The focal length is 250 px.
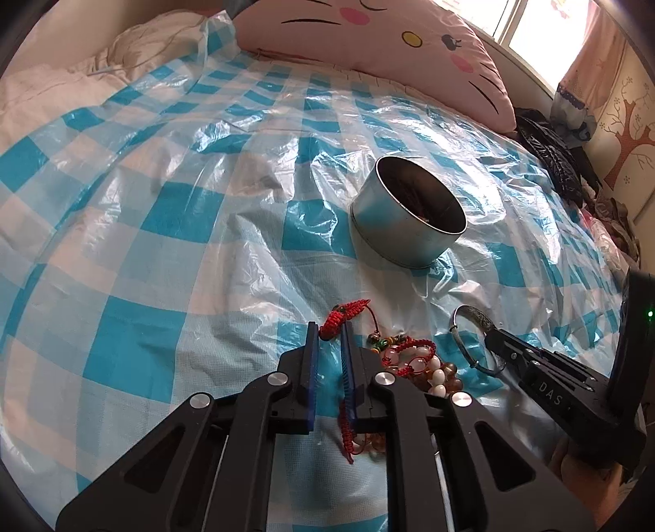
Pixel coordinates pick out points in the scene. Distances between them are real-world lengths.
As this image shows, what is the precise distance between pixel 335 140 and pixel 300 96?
0.740ft

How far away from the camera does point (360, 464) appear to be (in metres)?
0.087

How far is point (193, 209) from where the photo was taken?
174mm

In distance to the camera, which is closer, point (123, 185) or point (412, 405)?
point (412, 405)

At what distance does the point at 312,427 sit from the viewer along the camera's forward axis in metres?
0.067

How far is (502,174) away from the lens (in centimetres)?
47.6

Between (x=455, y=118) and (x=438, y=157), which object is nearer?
(x=438, y=157)

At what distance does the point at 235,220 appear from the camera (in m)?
0.180

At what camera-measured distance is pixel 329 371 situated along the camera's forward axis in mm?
129

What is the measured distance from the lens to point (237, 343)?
12.0cm

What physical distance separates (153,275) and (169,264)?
13 millimetres

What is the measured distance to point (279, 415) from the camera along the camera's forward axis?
0.065 meters

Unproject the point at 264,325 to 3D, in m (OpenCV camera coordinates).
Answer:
(-0.033, 0.032, 0.131)

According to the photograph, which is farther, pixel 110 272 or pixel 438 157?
pixel 438 157

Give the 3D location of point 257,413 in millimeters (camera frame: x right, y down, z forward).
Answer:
(-19, 41, 61)

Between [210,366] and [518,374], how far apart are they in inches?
8.41

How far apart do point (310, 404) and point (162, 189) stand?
0.646 ft
